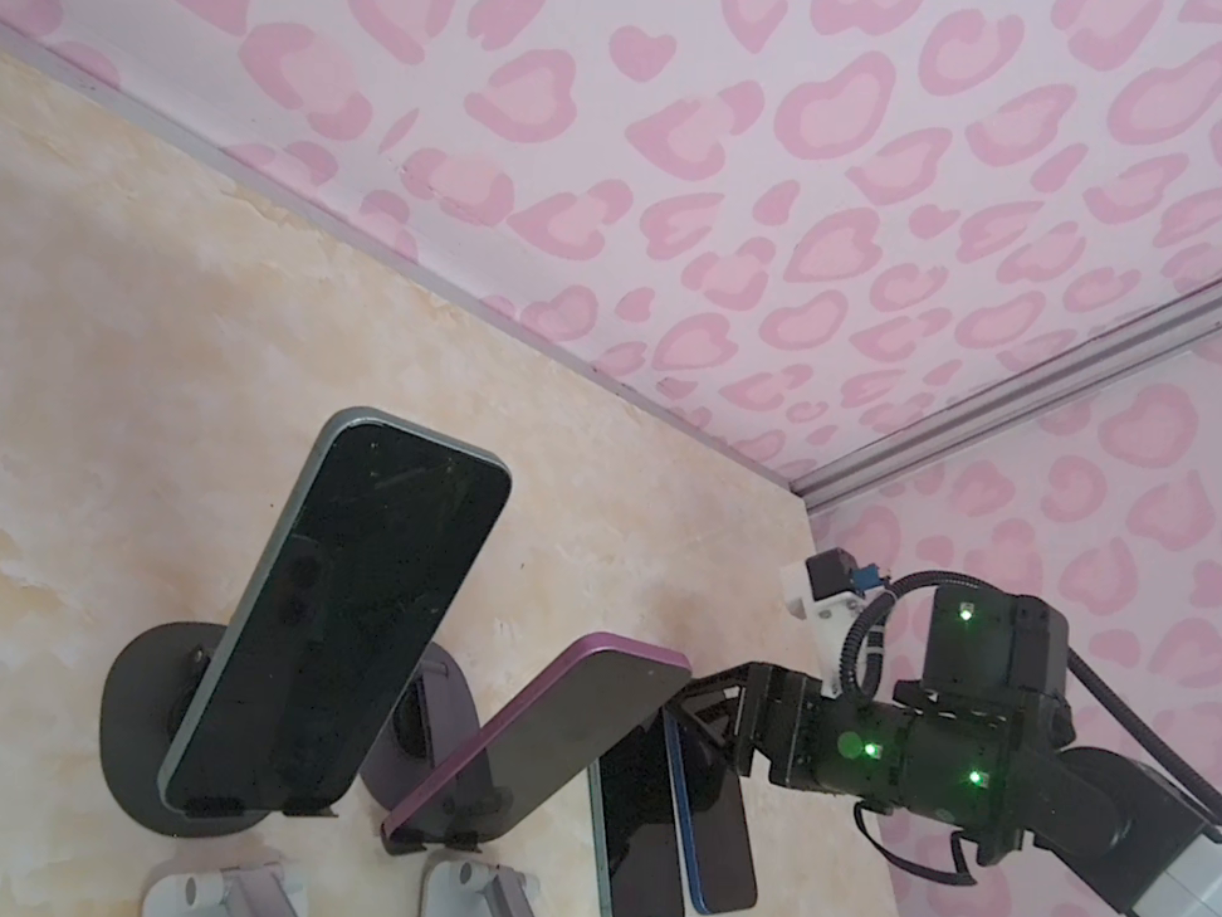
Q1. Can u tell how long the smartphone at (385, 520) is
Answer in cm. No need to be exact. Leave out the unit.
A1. 15

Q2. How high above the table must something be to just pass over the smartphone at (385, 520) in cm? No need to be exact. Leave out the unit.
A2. 16

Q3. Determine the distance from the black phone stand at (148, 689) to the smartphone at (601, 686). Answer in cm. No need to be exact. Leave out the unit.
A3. 18

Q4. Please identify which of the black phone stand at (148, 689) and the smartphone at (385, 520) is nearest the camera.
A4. smartphone

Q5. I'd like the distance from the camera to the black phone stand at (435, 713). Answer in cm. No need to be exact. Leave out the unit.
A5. 42

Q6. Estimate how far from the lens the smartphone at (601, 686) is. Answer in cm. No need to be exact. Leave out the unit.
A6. 34

